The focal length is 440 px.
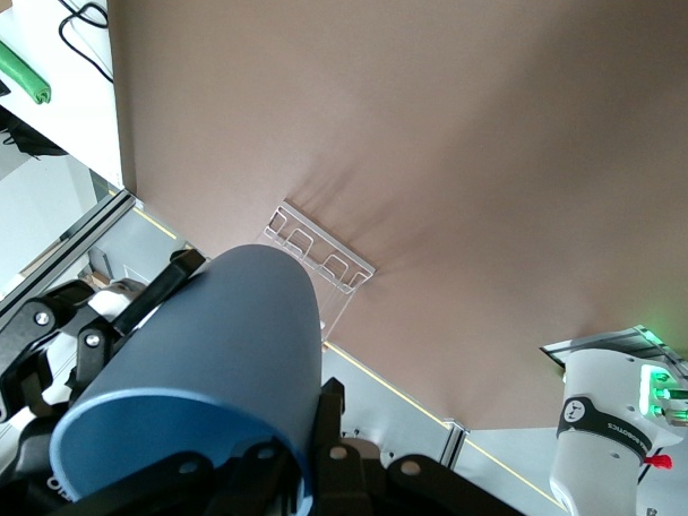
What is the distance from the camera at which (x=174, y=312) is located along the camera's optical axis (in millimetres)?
147

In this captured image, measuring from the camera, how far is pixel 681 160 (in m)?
0.446

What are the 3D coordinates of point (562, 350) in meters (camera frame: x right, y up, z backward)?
(0.396, -0.167, -0.785)

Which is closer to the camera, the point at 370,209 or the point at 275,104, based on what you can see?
the point at 275,104

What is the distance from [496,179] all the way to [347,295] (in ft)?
1.696

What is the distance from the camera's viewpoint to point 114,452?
14.8 centimetres

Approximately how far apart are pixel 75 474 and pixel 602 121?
1.715 ft

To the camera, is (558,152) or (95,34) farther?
(95,34)

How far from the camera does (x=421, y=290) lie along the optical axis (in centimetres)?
86.8

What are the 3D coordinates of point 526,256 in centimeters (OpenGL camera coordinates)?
(27.5, 0.2, -65.7)

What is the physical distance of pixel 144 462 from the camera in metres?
0.155

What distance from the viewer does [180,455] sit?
11.3 cm

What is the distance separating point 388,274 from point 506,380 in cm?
37.7

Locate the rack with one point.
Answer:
(316, 248)

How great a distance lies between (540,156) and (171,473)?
529 mm

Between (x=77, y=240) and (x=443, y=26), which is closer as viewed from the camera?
(x=443, y=26)

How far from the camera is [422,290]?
866 millimetres

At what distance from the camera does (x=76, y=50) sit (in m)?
0.829
